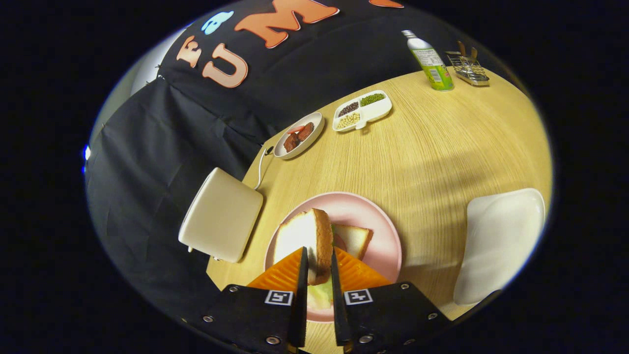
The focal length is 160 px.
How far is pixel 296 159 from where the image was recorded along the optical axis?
43.6 centimetres

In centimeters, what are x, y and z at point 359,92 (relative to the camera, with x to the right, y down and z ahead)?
(14.0, -36.4, 46.5)

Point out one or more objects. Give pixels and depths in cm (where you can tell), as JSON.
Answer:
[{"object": "pink plate", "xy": [381, 246], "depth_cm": 14.9}, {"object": "small metal rack", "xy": [468, 69]}, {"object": "cream toaster", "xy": [223, 219], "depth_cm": 30.0}, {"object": "green bottle", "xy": [432, 61]}]

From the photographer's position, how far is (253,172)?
2.097ft

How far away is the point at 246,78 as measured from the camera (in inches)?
23.66

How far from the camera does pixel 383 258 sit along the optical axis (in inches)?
5.42

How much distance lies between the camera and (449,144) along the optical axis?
165 millimetres

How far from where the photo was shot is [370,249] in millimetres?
156

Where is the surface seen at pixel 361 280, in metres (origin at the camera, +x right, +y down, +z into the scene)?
(0.027, 0.072, 0.083)

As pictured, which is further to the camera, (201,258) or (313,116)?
(201,258)

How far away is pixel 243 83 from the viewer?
637 millimetres

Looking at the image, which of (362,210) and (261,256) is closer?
(362,210)

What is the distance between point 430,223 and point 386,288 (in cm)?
11.1

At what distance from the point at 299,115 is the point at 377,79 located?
479mm

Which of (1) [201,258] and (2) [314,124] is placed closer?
(2) [314,124]

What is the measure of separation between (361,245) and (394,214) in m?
0.059

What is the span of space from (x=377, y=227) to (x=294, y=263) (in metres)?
0.102

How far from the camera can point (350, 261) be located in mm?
111
